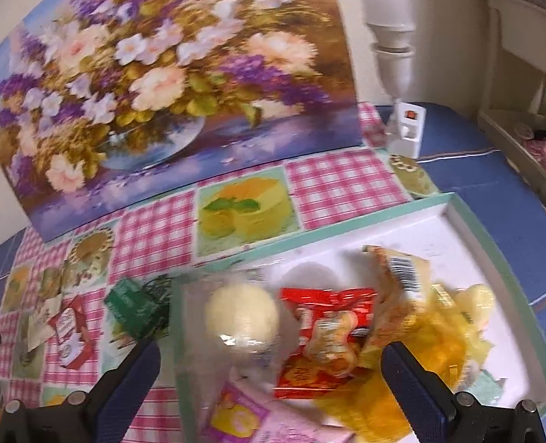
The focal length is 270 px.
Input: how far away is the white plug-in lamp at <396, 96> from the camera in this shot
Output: 0.207 m, roughly.
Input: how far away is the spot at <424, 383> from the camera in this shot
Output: 0.064 m, roughly.
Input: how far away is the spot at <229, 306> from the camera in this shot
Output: 0.181 m, roughly.
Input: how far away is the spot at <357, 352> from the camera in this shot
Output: 0.154 m, roughly.
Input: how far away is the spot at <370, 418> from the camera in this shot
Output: 0.112 m, roughly.
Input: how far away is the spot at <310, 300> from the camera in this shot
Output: 0.178 m, roughly.
